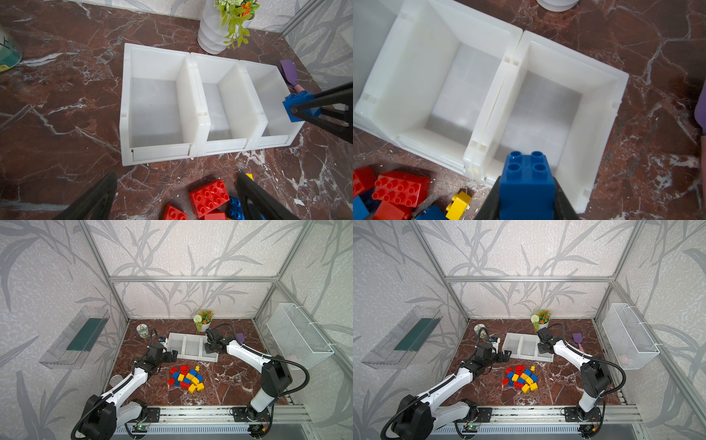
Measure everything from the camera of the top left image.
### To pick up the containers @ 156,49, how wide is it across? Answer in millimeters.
About 184 mm across.

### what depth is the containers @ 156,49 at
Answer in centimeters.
It's 22.5 cm away.

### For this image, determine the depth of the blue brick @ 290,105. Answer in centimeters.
Close to 22.3 cm.

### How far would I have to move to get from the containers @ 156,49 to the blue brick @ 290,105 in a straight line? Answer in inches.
It comes to 10.2 in.

